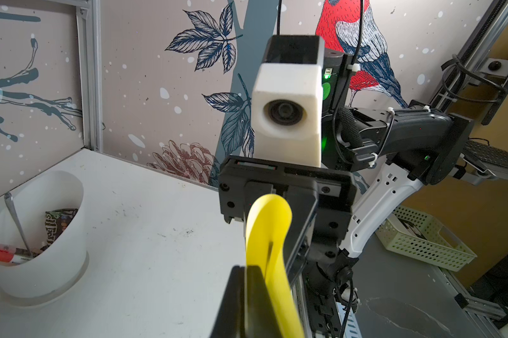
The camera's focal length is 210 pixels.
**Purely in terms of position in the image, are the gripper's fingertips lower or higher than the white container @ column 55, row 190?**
lower

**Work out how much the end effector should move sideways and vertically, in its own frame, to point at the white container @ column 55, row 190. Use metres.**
left 0.337 metres, down 0.133 metres

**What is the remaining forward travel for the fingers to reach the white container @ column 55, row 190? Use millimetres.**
242 millimetres

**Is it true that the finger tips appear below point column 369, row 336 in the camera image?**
no

